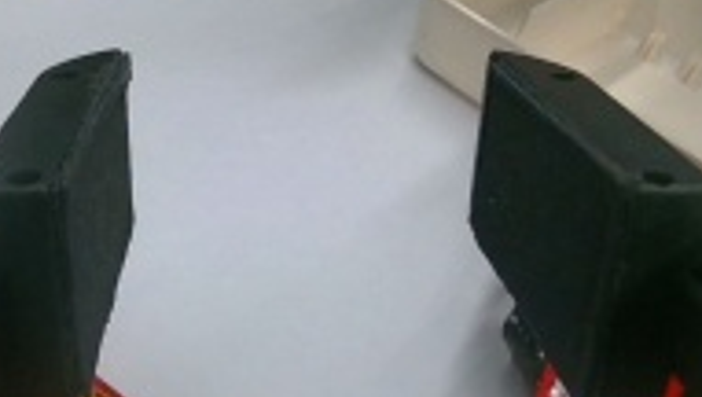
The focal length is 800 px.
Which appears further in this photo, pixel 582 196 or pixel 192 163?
pixel 192 163

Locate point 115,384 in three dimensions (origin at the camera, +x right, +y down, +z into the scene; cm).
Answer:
(-8.0, 6.3, 26.7)

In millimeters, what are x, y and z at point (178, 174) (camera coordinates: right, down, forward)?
(-75, -10, 340)

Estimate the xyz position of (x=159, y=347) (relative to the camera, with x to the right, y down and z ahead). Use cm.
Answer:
(-6.8, 5.3, 28.1)

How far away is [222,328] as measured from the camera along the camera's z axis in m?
0.292

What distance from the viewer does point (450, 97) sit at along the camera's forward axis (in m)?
0.419

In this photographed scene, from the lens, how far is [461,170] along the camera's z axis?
38.2 centimetres

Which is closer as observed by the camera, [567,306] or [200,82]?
[567,306]

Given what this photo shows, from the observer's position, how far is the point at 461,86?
0.410 metres

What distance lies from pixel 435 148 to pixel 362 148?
0.037 metres

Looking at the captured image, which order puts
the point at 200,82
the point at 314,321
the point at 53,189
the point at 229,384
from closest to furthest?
the point at 53,189, the point at 229,384, the point at 314,321, the point at 200,82

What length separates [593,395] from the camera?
3.54 inches

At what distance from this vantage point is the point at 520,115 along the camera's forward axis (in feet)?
0.328

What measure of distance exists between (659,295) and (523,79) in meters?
0.032

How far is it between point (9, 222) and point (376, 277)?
0.257 metres

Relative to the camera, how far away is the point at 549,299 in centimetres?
9.5

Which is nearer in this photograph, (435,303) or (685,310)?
(685,310)

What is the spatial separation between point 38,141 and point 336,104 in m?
0.318

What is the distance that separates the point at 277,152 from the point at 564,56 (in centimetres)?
17.8

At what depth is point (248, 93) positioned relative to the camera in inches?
15.27

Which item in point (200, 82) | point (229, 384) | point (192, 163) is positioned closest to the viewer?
point (229, 384)

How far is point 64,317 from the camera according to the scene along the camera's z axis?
78mm

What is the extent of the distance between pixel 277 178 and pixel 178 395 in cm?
11.5
